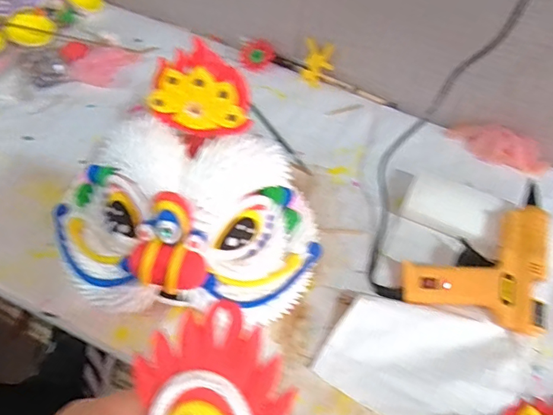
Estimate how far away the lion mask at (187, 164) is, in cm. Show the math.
Edge pixels: (198, 38), (198, 310)
Real size: about 22.6 cm
Size in pixels = 310 - 38 = 272 px
Focal length: about 470 px
Distance = focal length * real size / size in pixels = 470 * 22.6 / 272 = 39.1 cm
